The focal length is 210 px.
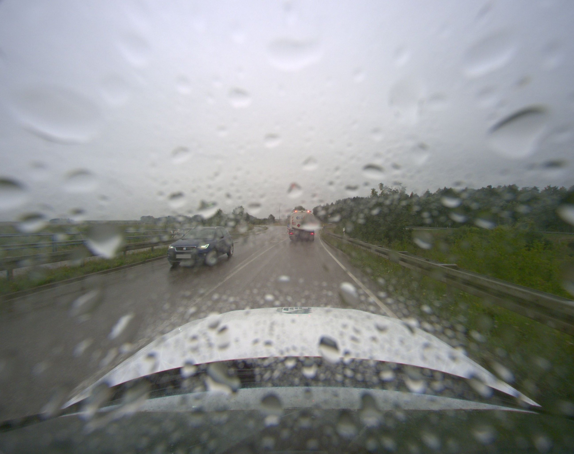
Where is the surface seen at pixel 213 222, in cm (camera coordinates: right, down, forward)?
(-1688, -69, 4700)

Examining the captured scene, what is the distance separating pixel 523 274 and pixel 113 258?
45.3ft

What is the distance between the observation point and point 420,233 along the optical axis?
6596 cm

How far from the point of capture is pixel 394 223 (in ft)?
55.9

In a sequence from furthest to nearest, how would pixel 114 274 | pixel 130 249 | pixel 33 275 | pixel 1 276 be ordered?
pixel 130 249 > pixel 114 274 > pixel 33 275 > pixel 1 276

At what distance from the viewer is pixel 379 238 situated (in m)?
17.6

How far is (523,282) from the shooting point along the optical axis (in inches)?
215

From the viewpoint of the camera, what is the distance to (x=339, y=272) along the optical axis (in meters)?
7.04

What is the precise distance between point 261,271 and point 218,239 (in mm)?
2838

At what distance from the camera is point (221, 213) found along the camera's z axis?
76.2m

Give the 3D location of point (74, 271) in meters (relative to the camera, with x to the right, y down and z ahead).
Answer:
(-7.00, 1.46, 6.94)

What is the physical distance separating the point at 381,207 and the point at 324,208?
201 inches

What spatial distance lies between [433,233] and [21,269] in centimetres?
8055

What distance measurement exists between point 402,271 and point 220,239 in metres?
7.03

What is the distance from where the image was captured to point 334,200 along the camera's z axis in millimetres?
20263

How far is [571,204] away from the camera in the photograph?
224ft

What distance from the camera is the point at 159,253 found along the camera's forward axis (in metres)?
11.0

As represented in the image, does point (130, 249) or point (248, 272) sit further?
point (130, 249)

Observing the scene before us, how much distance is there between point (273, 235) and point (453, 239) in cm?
1545

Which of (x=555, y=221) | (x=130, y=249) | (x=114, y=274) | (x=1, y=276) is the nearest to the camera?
(x=1, y=276)

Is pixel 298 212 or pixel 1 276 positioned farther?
pixel 298 212

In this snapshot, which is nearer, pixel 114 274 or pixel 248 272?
pixel 248 272

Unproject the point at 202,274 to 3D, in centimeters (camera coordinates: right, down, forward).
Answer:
(-352, 192, 856)
